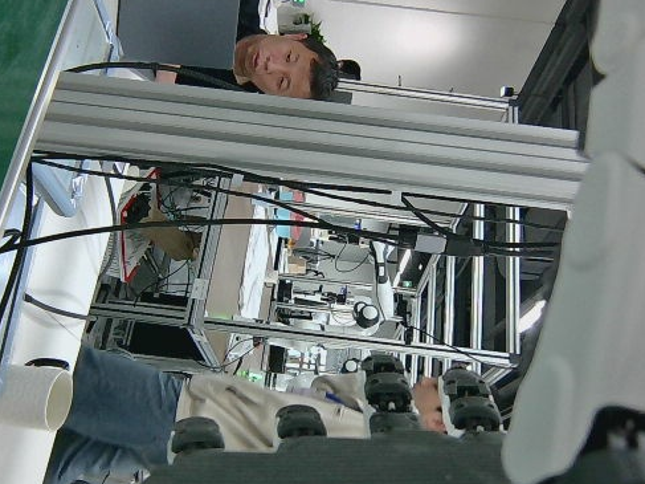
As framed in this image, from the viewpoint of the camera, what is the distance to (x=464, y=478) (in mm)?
92

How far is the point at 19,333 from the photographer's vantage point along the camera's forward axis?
35.17 inches

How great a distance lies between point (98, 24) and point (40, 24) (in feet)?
1.941

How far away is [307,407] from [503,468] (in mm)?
141

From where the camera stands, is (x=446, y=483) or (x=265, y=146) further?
(x=265, y=146)

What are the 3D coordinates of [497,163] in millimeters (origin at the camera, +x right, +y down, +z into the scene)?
(138, -61, 485)

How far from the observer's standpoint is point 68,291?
1044mm

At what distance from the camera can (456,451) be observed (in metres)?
0.099

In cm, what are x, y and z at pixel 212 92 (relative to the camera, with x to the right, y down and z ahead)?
(-8.9, -12.1, 50.4)

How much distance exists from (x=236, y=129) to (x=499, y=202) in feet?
0.718

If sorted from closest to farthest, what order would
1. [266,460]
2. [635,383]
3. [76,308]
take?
[635,383]
[266,460]
[76,308]

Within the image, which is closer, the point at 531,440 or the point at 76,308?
the point at 531,440

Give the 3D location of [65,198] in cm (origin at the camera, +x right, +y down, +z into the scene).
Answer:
(-32.8, -5.5, 79.3)

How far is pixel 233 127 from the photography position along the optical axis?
0.488m

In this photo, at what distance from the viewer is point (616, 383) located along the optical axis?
72 mm

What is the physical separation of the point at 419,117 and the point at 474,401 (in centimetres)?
34.3

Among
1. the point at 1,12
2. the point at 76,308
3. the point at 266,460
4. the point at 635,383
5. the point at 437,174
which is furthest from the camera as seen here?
the point at 76,308

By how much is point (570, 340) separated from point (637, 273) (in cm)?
1.2

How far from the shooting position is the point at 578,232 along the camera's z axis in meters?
0.082

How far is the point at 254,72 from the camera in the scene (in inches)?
60.24

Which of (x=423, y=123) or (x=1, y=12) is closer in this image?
(x=1, y=12)

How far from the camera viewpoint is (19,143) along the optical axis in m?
0.322

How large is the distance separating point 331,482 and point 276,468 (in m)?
0.010
